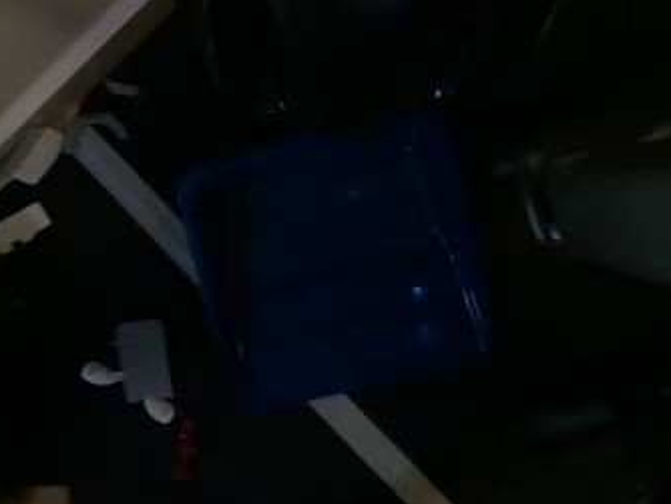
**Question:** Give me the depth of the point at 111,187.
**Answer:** 82.0cm

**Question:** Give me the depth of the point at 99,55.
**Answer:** 75.3cm

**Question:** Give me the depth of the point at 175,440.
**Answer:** 85.9cm

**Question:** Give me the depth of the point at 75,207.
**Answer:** 82.3cm

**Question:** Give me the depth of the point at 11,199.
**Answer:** 81.7cm

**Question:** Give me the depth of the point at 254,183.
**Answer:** 84.1cm

